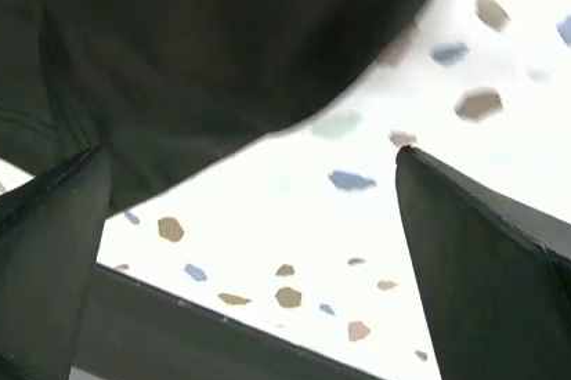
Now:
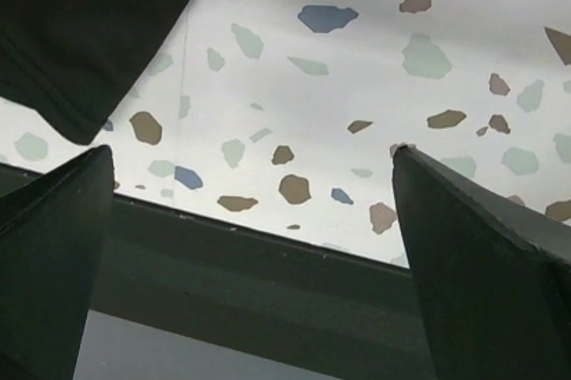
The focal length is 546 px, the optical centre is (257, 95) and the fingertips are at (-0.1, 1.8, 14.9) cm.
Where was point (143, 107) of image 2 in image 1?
[172, 213]
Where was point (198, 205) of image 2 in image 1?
[198, 296]
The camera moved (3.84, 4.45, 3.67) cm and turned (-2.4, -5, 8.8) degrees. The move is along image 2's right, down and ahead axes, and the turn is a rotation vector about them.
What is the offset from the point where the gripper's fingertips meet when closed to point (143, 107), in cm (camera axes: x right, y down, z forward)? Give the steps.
In image 1: (172, 213)
Lens distortion: small
With the camera's turn undone = (172, 213) rotated by (2.4, 5, -8.8) degrees = (238, 196)
Parallax in x = 238 - 143 = 95 px
Pixels from centre = 238 - 257 = -19 px
Depth = (focal length * move right - pixels from centre * move ahead) / parallax = (546 * 3.84 - (-19) * 3.67) / 95 = (2096.64 - (-69.73)) / 95 = 2166.37 / 95 = 22.8 cm
Right of the camera = (x - centre x) * depth / focal length = (143 - 257) * 22.8 / 546 = -4.8 cm
Down from the camera = (y - centre y) * depth / focal length = (107 - 95) * 22.8 / 546 = 0.5 cm
From the fingertips = (right, down, depth) - fingertips = (-4.8, 0.5, 22.8) - (-0.1, 1.8, 14.9) = (-4.7, -1.3, 7.9) cm
Between the fingers? no
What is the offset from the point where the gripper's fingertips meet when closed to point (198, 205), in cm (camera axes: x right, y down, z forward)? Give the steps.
In image 1: (198, 296)
Lens distortion: small
With the camera's turn undone = (198, 296) rotated by (2.4, 5, -8.8) degrees = (275, 273)
Parallax in x = 275 - 198 = 77 px
Pixels from centre = 275 - 257 = 18 px
Depth = (focal length * move right - pixels from centre * move ahead) / parallax = (546 * 3.84 - 18 * 3.67) / 77 = (2096.64 - 66.06) / 77 = 2030.58 / 77 = 26.4 cm
Right of the camera = (x - centre x) * depth / focal length = (198 - 257) * 26.4 / 546 = -2.9 cm
Down from the camera = (y - centre y) * depth / focal length = (205 - 95) * 26.4 / 546 = 5.3 cm
From the fingertips = (right, down, depth) - fingertips = (-2.9, 5.3, 26.4) - (-0.1, 1.8, 14.9) = (-2.8, 3.5, 11.5) cm
Between the fingers? no
